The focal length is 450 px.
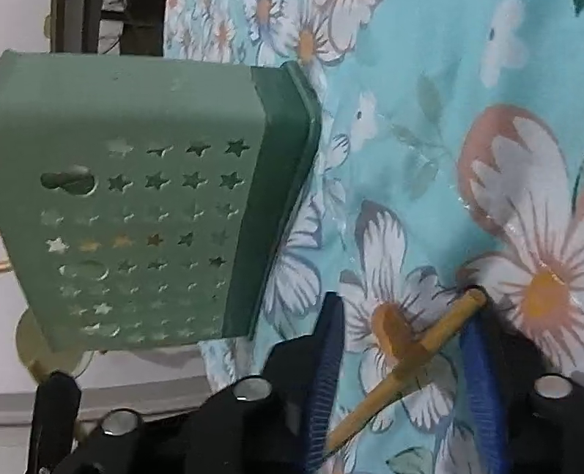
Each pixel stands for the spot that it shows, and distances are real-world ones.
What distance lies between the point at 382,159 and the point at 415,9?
45 millimetres

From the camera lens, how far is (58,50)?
0.753 m

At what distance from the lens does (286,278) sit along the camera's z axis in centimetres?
20.5

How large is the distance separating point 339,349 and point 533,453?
56 millimetres

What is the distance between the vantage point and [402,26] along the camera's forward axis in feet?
0.374

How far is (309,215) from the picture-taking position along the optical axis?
182mm

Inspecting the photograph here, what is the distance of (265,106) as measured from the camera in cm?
17.8

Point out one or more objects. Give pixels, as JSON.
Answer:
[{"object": "sixth chopstick", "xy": [404, 367]}]

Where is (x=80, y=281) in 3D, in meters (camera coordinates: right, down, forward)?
(-0.111, 0.025, 0.216)

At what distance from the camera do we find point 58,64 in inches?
6.29

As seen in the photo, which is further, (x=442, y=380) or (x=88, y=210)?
(x=88, y=210)

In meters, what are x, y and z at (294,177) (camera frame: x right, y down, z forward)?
(0.001, -0.026, 0.197)

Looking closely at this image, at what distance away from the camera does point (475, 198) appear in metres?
0.094

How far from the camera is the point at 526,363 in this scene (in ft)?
0.259

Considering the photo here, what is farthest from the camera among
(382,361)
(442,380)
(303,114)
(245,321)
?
(245,321)

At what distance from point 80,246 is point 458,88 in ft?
0.578

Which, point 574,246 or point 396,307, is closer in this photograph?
point 574,246
